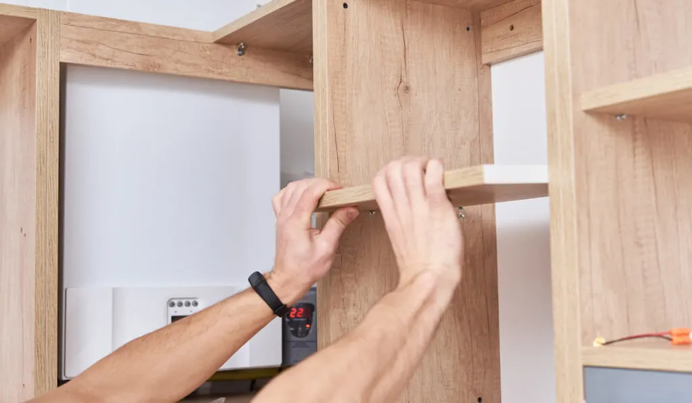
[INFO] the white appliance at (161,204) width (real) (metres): 0.376
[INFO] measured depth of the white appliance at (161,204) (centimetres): 232.4
